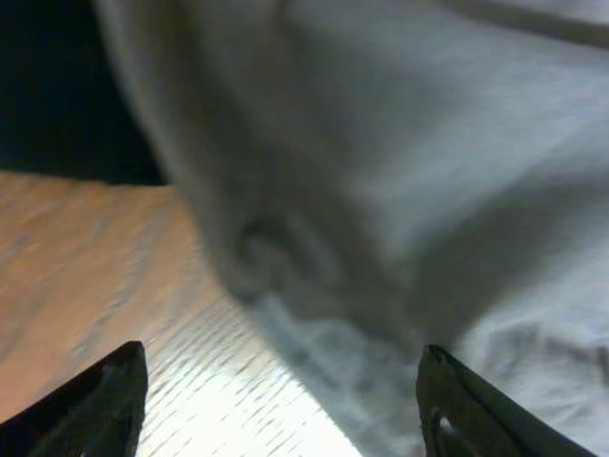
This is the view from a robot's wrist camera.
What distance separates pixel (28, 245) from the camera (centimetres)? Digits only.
15
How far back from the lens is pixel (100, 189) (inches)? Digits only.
6
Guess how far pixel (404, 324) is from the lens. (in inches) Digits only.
6
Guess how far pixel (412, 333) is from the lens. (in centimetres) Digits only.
16
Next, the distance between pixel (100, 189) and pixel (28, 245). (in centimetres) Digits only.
3
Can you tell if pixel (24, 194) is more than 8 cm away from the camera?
Yes.
